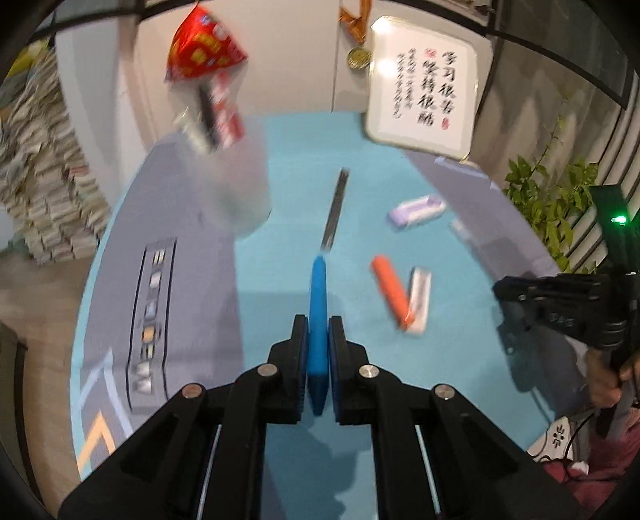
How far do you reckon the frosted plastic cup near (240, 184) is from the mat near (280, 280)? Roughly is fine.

8 cm

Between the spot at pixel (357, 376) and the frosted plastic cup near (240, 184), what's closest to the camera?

the spot at pixel (357, 376)

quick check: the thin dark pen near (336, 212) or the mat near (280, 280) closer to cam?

the mat

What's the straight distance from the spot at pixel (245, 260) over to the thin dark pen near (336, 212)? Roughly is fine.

10 cm

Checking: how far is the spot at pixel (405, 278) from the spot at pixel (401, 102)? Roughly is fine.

30 cm

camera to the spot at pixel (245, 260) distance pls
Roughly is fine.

21 cm

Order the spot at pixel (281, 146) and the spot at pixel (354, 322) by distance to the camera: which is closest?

the spot at pixel (354, 322)

